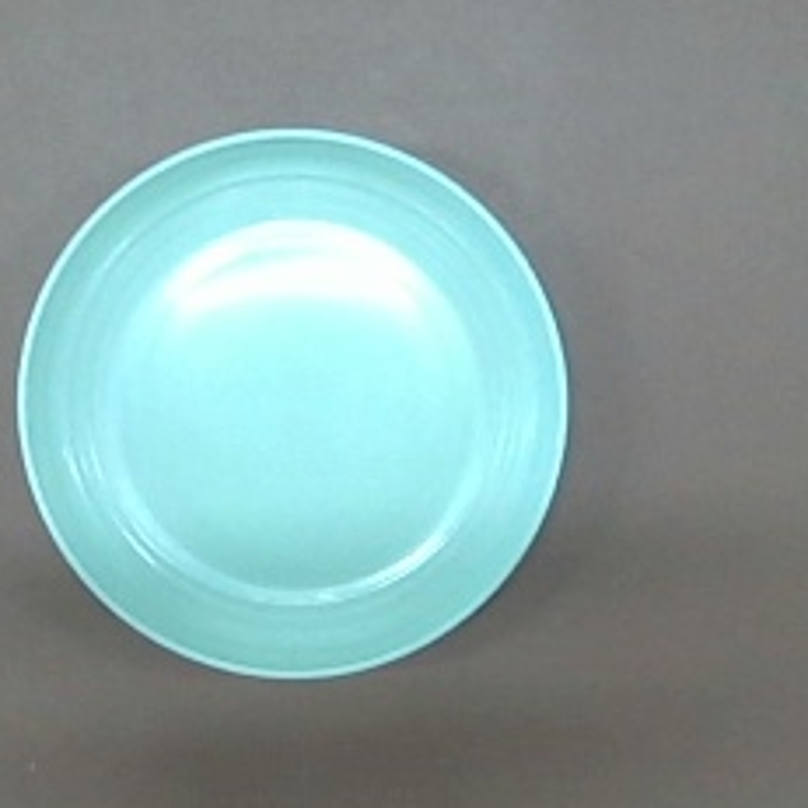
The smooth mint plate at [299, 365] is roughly 196 mm across.
